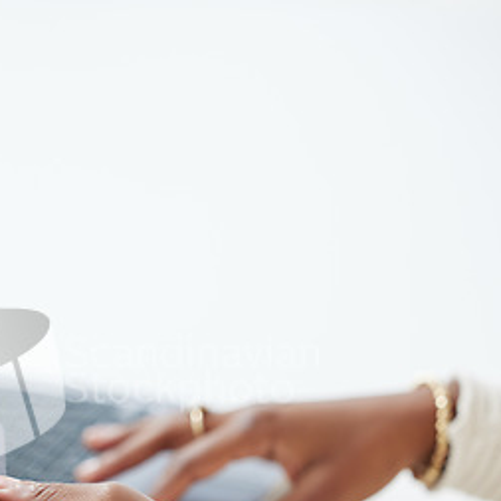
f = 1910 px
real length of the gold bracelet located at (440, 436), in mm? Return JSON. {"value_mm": 64}
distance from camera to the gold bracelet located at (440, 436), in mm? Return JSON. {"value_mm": 1152}
